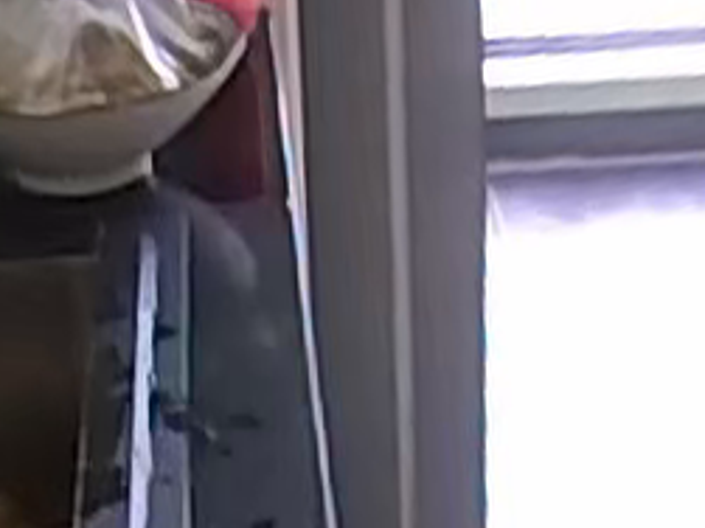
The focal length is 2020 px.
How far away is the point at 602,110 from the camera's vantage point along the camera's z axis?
2.546 metres

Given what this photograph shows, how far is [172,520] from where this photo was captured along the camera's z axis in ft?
2.855

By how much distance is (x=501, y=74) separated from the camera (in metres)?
2.486

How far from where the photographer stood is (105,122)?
42.95 inches

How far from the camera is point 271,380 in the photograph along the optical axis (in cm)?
96.7

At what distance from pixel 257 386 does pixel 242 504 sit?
10.2cm

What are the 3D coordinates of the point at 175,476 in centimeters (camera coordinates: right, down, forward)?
(-7.9, 9.6, 90.7)

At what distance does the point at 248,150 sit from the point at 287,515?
33.8 centimetres

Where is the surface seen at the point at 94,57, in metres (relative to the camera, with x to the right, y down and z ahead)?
(-0.139, -0.112, 1.088)

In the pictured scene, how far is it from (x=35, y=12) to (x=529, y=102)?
145.6 cm

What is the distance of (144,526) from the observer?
2.841 ft

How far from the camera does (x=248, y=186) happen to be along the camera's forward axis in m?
1.182

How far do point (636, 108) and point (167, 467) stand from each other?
5.687 feet

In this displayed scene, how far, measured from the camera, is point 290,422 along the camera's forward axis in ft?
3.052

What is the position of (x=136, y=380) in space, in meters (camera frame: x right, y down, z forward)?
(-0.104, 0.056, 0.972)

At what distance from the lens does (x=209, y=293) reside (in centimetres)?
104.0
